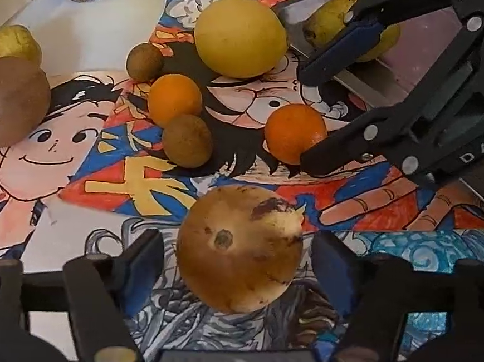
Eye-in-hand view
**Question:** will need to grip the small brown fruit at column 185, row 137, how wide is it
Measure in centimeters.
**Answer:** 2.6 cm or so.

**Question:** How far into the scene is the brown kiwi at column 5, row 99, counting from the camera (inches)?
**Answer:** Approximately 9.1 in.

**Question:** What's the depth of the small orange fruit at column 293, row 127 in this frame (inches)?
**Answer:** I'd say 8.4 in.

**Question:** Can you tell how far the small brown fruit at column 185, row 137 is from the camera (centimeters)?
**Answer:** Somewhere near 21.6 cm.

